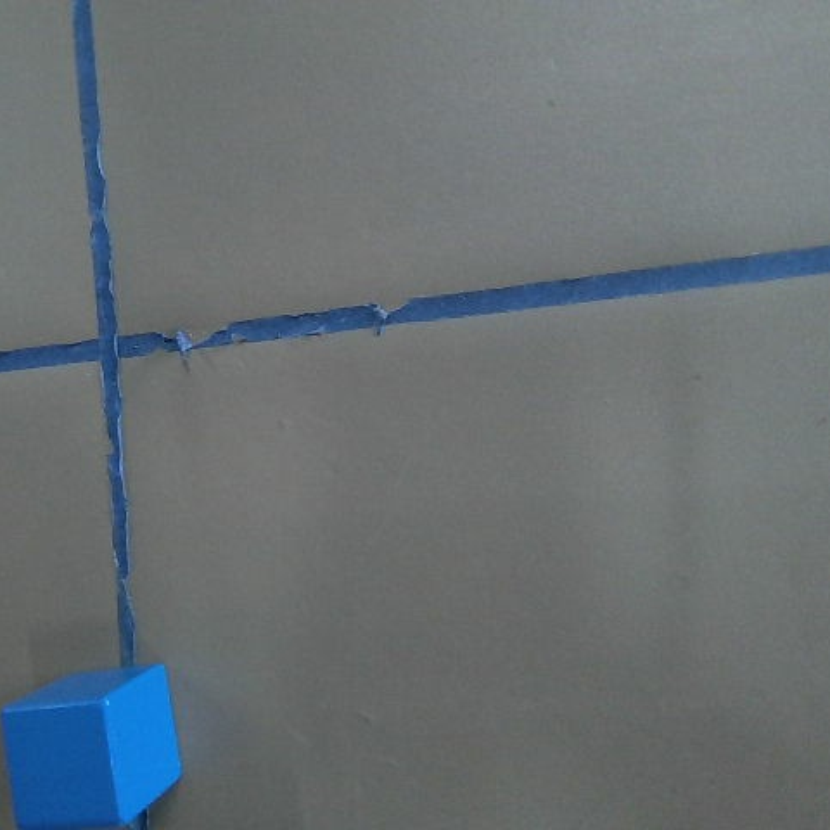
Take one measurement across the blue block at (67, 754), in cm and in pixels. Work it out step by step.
True size ≈ 6.7 cm
Opposite edges: (7, 763), (175, 738)
Size in the image = √((175 − 7)² + (763 − 738)²) = 170 px
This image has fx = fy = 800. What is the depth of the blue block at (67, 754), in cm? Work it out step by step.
Depth = focal length × true size / size in the image = 800 × 6.7 / 170 = 31.5 cm
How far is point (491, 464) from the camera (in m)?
0.318
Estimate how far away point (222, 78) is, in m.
0.351
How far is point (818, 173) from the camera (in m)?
0.290
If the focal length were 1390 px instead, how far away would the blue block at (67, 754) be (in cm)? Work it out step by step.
Depth = focal length × true size / size in the image = 1390 × 6.7 / 170 = 54.8 cm
